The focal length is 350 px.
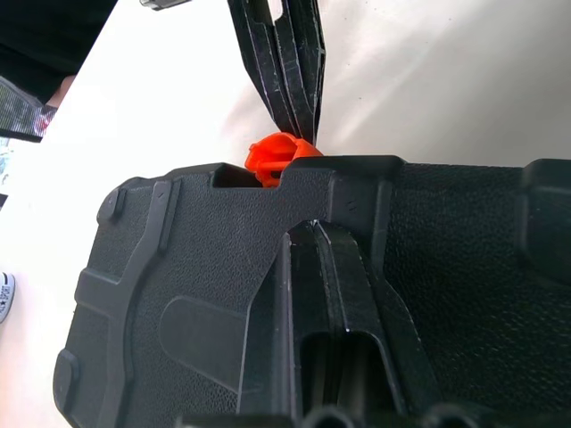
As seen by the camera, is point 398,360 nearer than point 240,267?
Yes

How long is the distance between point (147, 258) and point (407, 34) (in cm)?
14.8

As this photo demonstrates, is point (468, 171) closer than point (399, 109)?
Yes

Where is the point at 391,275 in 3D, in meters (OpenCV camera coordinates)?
(0.027, 0.015, 0.089)

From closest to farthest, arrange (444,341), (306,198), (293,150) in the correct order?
(444,341)
(306,198)
(293,150)

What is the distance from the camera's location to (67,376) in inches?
6.50

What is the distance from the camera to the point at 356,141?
0.509 feet

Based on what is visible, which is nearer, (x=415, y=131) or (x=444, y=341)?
(x=444, y=341)

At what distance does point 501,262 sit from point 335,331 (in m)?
0.047

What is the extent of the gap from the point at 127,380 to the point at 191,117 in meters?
0.170

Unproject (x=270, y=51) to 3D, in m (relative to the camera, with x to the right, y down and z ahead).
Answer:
(-0.005, -0.057, 0.122)

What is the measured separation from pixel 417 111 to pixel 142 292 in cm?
13.0

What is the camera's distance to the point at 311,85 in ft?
0.417

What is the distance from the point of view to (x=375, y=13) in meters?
0.174

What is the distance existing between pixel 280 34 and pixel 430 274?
0.093m

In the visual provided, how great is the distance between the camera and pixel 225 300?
10.8 cm

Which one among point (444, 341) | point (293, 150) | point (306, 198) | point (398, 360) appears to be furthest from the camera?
point (293, 150)

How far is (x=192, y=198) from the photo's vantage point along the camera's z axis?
130mm

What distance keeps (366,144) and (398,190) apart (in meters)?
0.065

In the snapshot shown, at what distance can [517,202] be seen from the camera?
0.079m

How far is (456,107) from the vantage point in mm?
135

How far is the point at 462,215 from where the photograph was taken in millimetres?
85

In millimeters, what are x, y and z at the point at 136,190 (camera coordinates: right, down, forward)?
(-66, -11, 157)
